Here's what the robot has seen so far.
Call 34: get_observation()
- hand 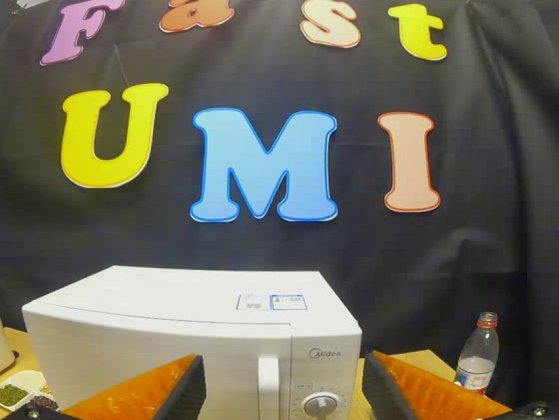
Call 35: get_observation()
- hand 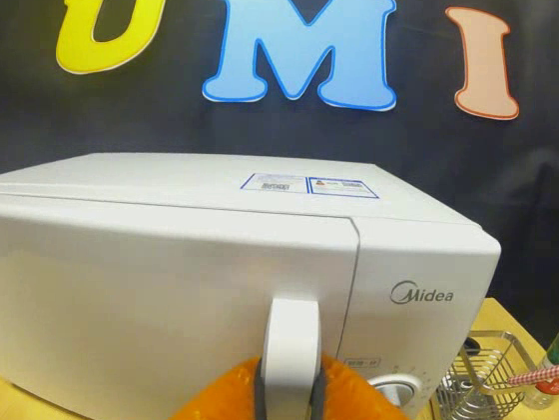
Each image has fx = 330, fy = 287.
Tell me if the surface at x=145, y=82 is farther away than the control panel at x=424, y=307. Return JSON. {"estimate": true}
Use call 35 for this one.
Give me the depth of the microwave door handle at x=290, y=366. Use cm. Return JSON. {"estimate_cm": 10.1}
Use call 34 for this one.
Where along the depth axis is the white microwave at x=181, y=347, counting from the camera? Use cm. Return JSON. {"estimate_cm": 28.2}
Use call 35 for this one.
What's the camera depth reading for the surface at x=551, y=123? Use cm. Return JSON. {"estimate_cm": 47.1}
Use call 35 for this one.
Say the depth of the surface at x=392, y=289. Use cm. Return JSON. {"estimate_cm": 12.0}
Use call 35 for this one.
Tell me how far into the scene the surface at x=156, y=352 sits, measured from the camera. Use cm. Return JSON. {"estimate_cm": 13.9}
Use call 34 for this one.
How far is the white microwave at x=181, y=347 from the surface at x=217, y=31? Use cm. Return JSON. {"estimate_cm": 89.5}
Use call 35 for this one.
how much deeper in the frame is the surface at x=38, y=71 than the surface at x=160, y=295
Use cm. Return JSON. {"estimate_cm": 40.0}
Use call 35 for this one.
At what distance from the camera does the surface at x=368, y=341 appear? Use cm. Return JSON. {"estimate_cm": 12.8}
